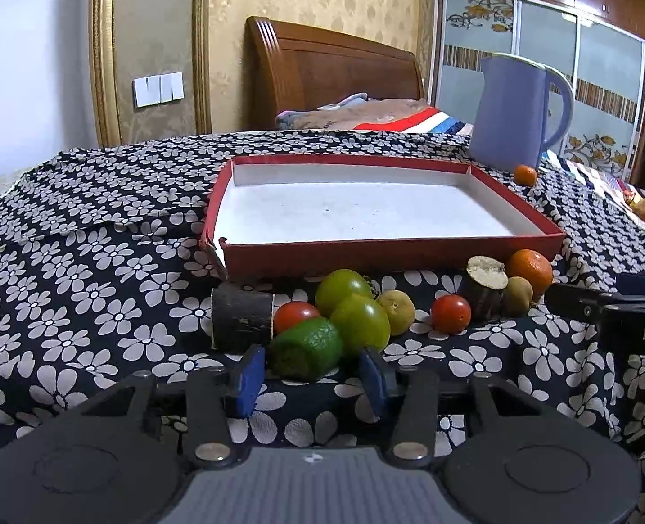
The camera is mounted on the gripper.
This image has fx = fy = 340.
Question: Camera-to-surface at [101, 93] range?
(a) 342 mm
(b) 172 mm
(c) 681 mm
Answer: (c)

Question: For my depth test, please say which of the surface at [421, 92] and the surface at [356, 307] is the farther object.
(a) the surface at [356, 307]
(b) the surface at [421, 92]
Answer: (b)

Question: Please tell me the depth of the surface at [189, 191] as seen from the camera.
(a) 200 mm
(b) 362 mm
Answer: (b)

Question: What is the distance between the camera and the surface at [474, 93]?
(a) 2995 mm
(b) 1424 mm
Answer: (a)

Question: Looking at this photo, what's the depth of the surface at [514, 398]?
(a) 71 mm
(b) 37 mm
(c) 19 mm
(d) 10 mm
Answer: (a)

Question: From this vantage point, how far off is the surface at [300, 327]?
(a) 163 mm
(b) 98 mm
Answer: (a)

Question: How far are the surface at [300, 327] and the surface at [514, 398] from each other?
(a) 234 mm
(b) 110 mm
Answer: (b)

